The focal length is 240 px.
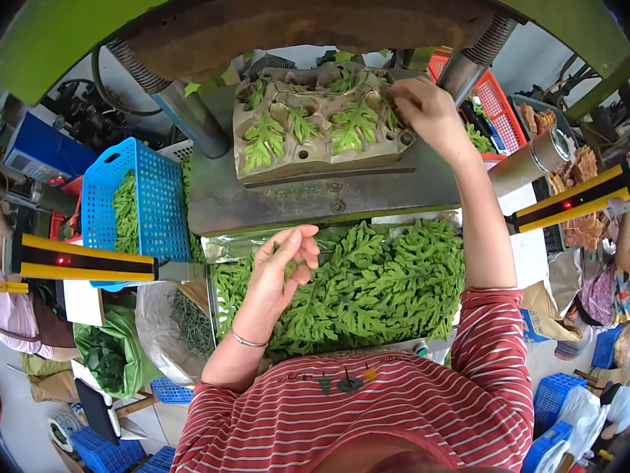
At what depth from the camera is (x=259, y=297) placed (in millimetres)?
289

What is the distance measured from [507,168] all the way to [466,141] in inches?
9.52

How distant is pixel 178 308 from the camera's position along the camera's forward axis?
75.3cm

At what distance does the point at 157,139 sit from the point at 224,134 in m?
1.28

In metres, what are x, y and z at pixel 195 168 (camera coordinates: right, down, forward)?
(-0.202, -0.116, 0.365)

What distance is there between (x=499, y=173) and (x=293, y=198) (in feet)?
1.37

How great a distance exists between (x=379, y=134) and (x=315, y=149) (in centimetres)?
9.1

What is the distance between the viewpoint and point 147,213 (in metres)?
0.44

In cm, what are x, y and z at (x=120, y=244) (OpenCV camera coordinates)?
(-57.8, 2.3, 55.1)

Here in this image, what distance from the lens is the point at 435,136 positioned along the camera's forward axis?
0.23 meters

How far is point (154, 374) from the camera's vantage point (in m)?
0.73

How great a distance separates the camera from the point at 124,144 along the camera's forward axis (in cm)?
42.3

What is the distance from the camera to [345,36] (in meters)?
0.11

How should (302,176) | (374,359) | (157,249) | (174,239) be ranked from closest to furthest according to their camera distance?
(374,359)
(302,176)
(157,249)
(174,239)

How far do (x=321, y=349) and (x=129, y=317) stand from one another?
2.434 feet

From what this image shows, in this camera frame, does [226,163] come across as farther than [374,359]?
Yes

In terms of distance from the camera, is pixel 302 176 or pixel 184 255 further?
pixel 184 255

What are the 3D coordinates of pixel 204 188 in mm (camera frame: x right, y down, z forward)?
(-178, -78, 359)

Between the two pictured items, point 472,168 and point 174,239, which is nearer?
point 472,168

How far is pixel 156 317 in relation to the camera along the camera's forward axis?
0.67 m

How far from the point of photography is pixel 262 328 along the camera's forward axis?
1.011ft

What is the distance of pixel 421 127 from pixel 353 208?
0.497 ft

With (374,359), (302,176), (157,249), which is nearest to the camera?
(374,359)
